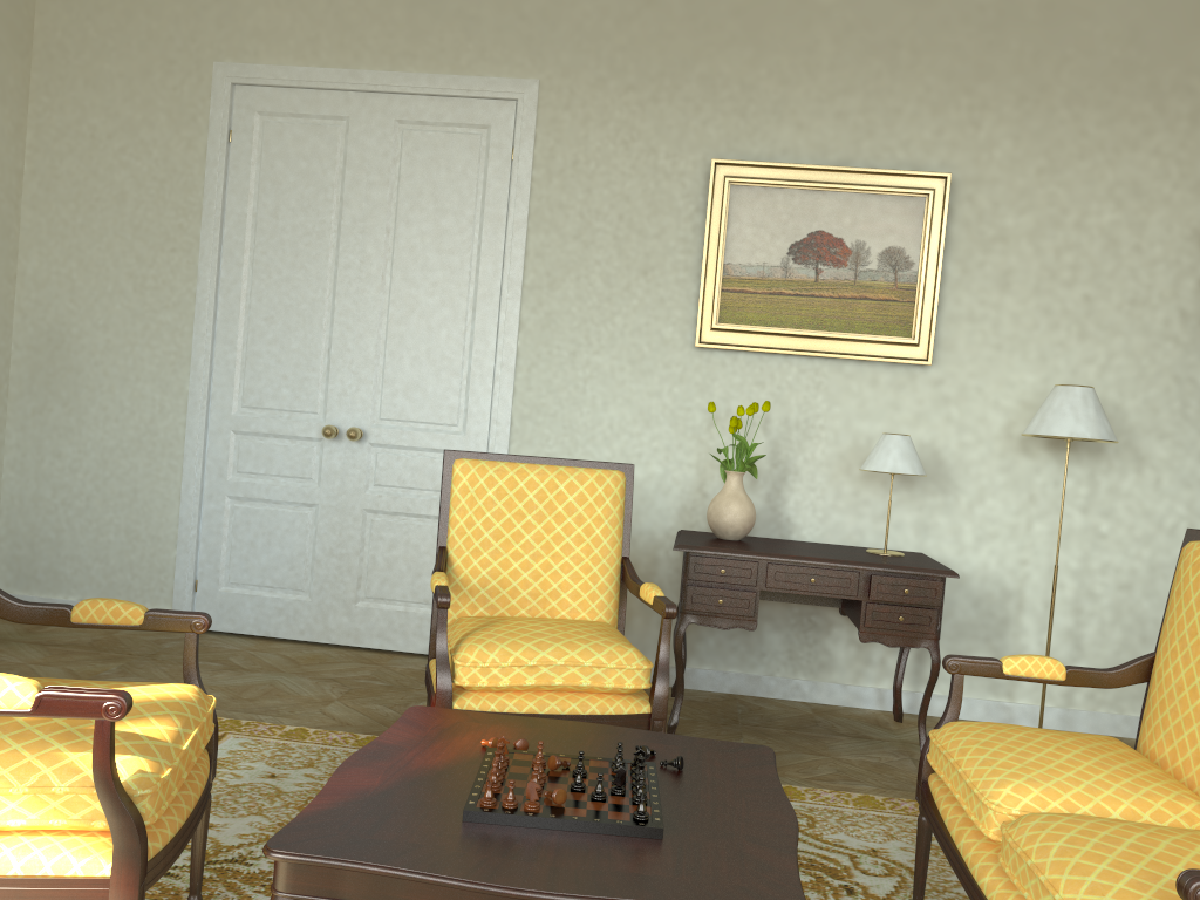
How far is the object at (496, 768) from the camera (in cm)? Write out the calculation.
Edges: (503, 742), (492, 788)
True size ~ 9.3 cm
Apparent size = sqrt((503 - 492)**2 + (788 - 742)**2) = 47 px
Focal length ~ 1040 px
Depth = focal length * true size / apparent size = 1040 * 9.3 / 47 = 205.8 cm
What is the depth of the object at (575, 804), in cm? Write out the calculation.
Edges: (470, 789), (663, 805)
True size ~ 37.9 cm
Apparent size = sqrt((663 - 470)**2 + (805 - 789)**2) = 194 px
Depth = focal length * true size / apparent size = 1040 * 37.9 / 194 = 203.2 cm
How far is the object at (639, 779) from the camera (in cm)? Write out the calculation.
Edges: (637, 759), (639, 792)
True size ~ 6.4 cm
Apparent size = sqrt((639 - 637)**2 + (792 - 759)**2) = 33 px
Depth = focal length * true size / apparent size = 1040 * 6.4 / 33 = 201.7 cm
